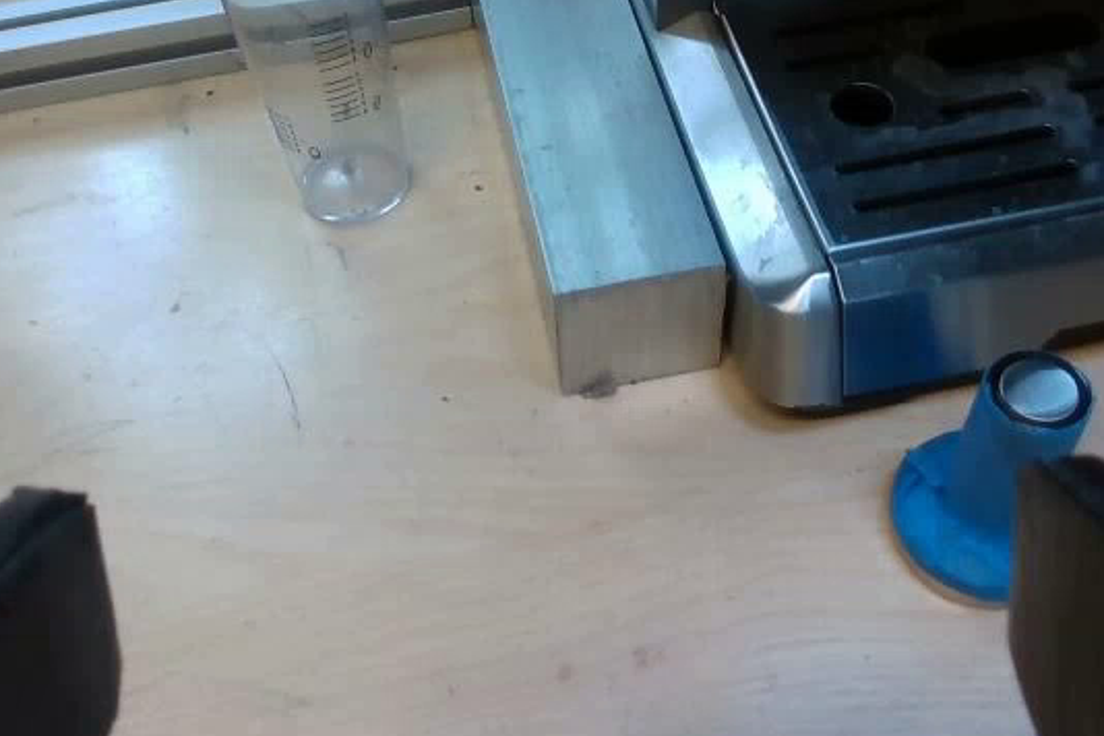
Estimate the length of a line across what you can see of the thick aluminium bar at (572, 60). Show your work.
Real size ~ 5.1 cm
Edges: (497, 78), (644, 44)
Size in the image = sqrt((644 - 497)**2 + (78 - 44)**2) = 151 px
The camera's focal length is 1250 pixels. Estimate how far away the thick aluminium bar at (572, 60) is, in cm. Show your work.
Depth = focal length * real size / size in the image = 1250 * 5.1 / 151 = 42.2 cm
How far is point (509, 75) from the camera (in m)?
0.418
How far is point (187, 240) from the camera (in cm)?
45.1
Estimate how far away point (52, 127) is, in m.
0.495
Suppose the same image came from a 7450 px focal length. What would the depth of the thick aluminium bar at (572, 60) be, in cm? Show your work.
Depth = focal length * real size / size in the image = 7450 * 5.1 / 151 = 251.6 cm
